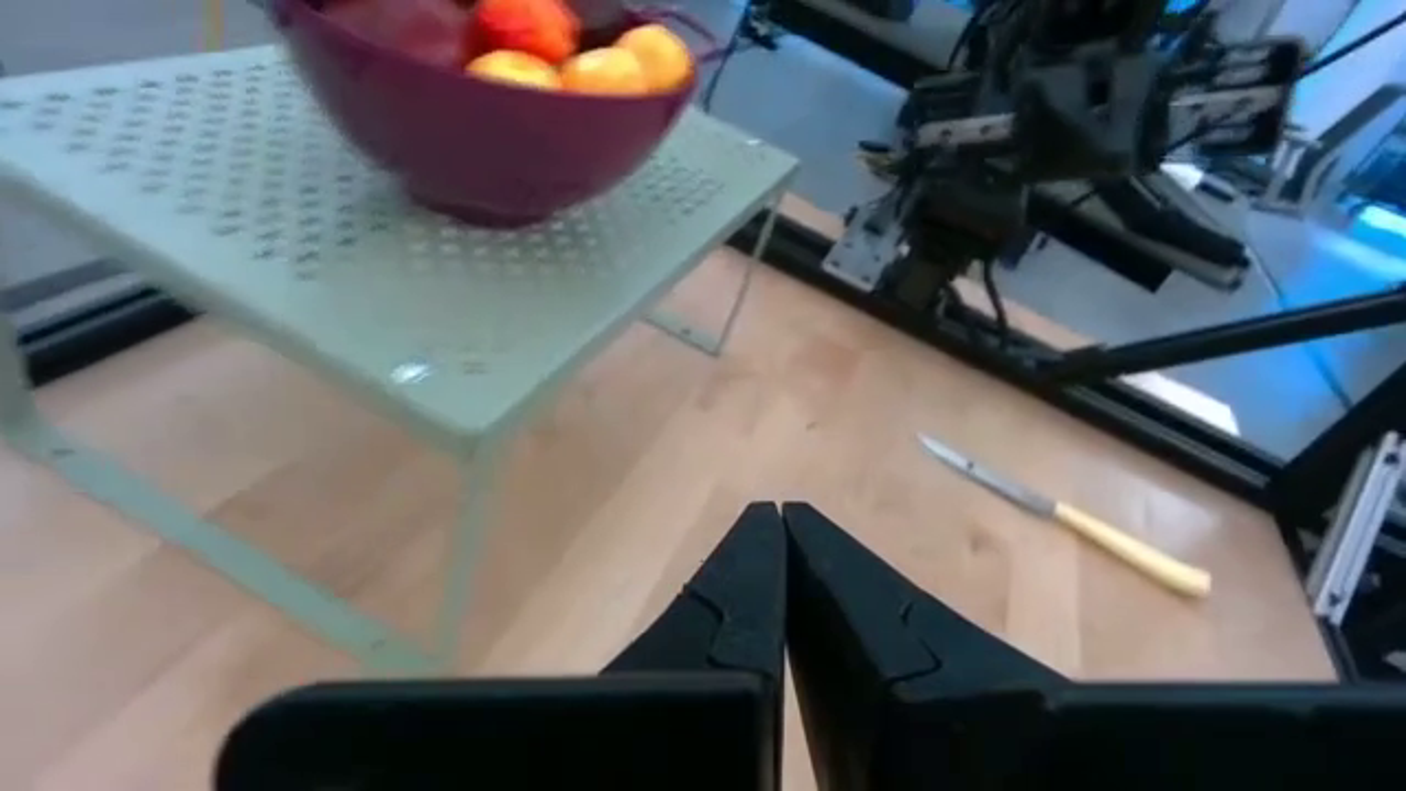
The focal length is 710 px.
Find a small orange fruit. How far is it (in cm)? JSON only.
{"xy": [603, 69], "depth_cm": 22.5}
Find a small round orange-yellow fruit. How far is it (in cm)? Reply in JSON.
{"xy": [515, 67], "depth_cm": 21.7}
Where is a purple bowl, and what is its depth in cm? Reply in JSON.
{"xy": [499, 152], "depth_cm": 21.3}
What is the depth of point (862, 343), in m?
0.60
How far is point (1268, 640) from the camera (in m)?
0.47
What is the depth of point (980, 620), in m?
0.41
